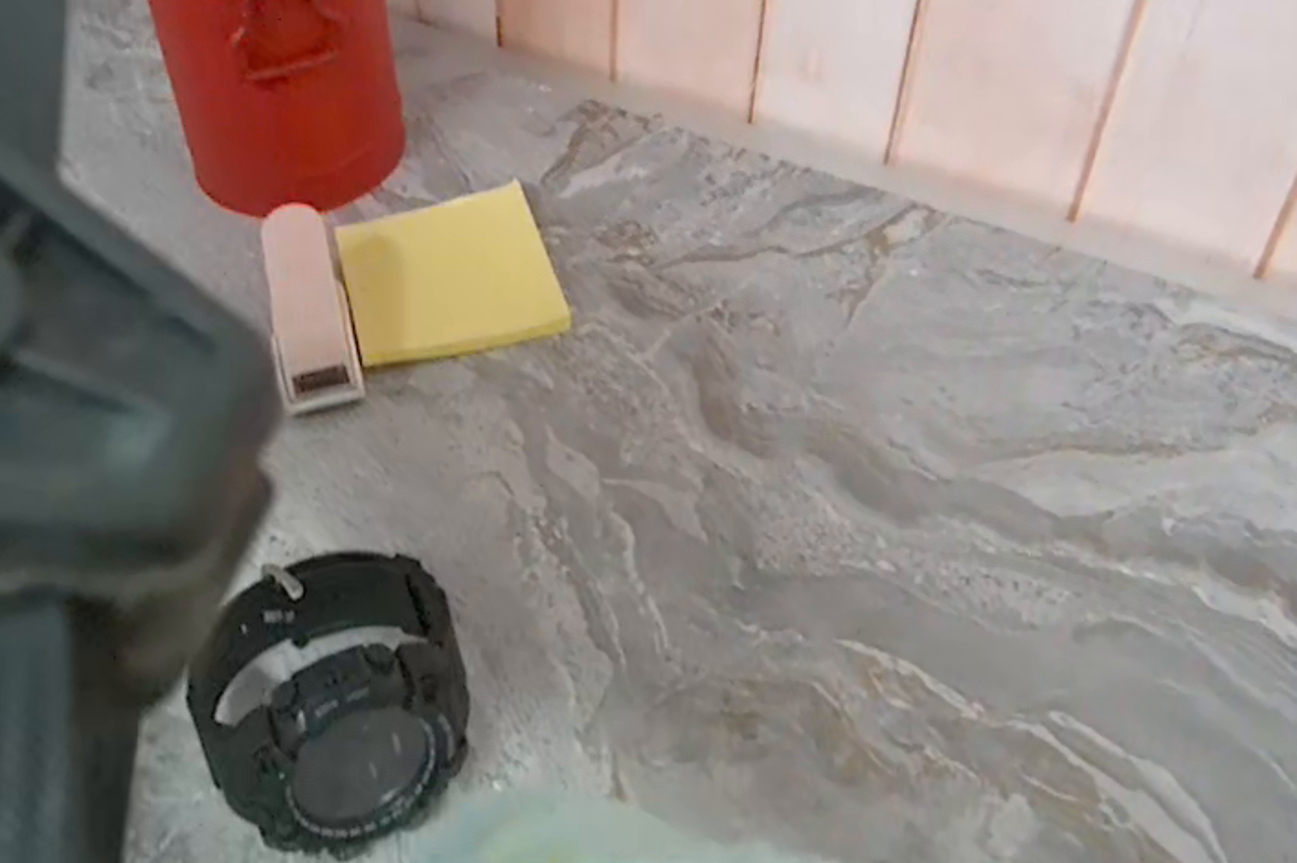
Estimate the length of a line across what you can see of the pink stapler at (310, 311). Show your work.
True size ≈ 7.0 cm
Opposite edges: (292, 206), (327, 409)
Size in the image = √((327 - 292)² + (409 - 206)²) = 206 px
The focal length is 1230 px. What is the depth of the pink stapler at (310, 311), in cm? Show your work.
Depth = focal length × true size / size in the image = 1230 × 7.0 / 206 = 41.8 cm
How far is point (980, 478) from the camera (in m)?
0.39
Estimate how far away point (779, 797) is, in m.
0.32
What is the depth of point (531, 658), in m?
0.36
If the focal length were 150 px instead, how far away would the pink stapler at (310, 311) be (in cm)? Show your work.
Depth = focal length × true size / size in the image = 150 × 7.0 / 206 = 5.1 cm
